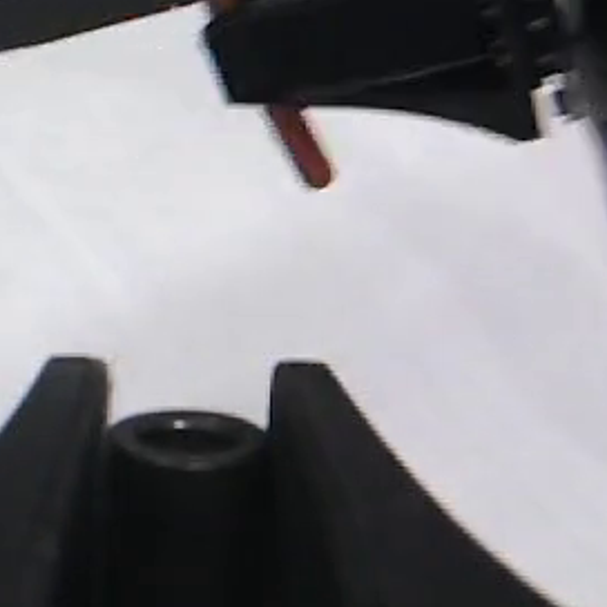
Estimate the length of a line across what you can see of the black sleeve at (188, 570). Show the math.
True size ≈ 1.5 cm
Edges: (105, 567), (263, 573)
Size in pixels = √((263 − 105)² + (573 − 567)²) = 158 px
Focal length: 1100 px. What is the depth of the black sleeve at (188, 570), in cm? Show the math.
Depth = focal length × true size ÷ size in pixels = 1100 × 1.5 ÷ 158 = 10.4 cm
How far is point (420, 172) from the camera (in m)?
0.819
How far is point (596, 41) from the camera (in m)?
0.214
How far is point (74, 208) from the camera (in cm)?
67.8
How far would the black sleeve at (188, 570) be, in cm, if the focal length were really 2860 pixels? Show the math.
Depth = focal length × true size ÷ size in pixels = 2860 × 1.5 ÷ 158 = 27.2 cm
